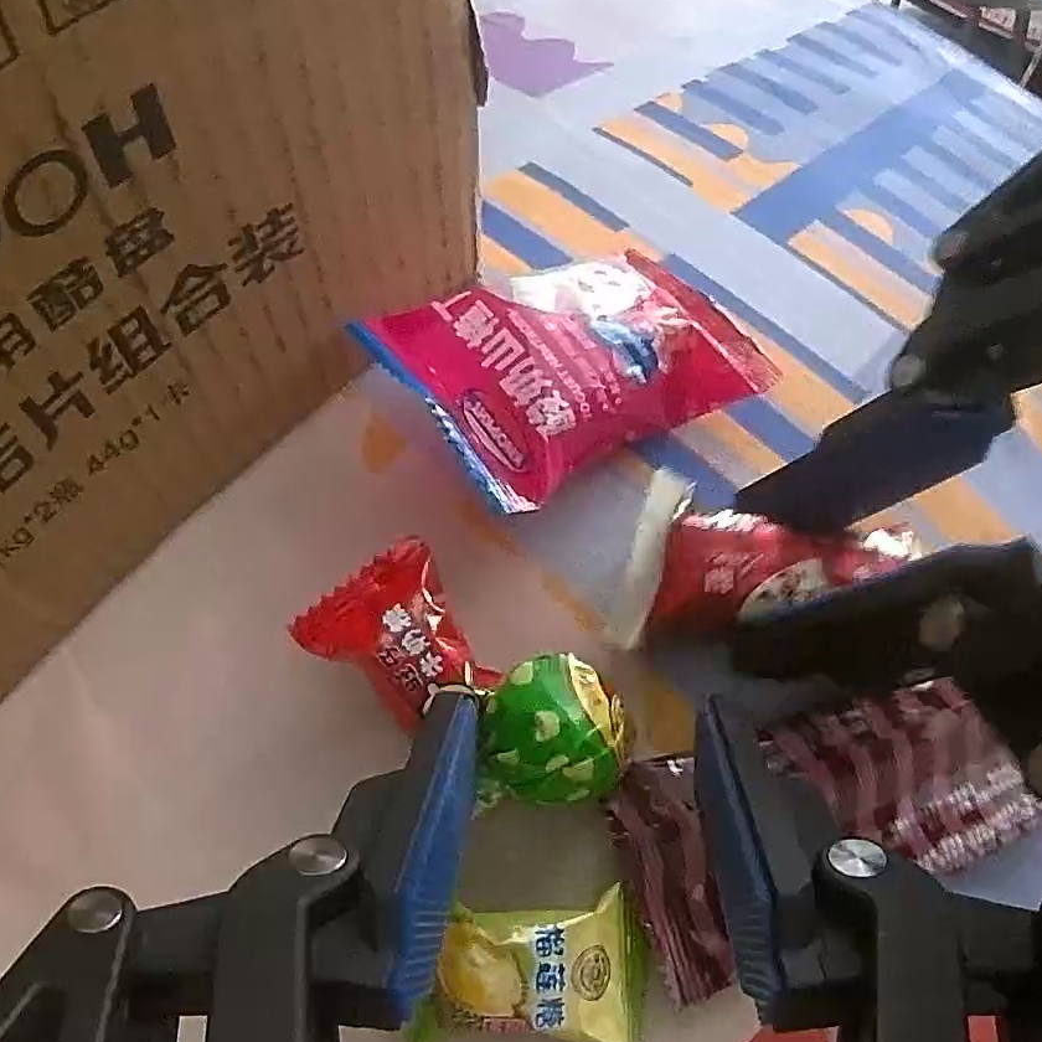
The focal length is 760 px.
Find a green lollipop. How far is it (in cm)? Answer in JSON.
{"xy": [552, 728], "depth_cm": 11.5}
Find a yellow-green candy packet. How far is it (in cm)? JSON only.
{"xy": [543, 964], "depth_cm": 10.5}
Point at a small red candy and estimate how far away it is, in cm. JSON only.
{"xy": [391, 635], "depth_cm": 12.2}
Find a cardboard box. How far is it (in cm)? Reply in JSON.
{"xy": [13, 273], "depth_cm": 7.9}
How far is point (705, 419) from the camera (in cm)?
16.9
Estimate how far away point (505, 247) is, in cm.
19.1
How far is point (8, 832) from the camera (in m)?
0.117
